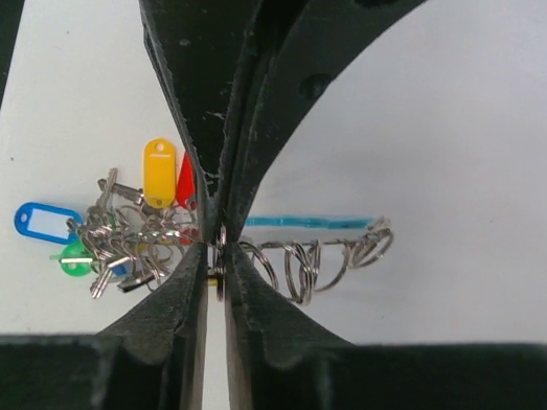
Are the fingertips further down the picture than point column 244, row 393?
no
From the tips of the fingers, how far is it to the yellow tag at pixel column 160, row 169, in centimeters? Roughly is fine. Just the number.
18
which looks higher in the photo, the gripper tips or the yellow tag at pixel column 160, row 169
the yellow tag at pixel column 160, row 169
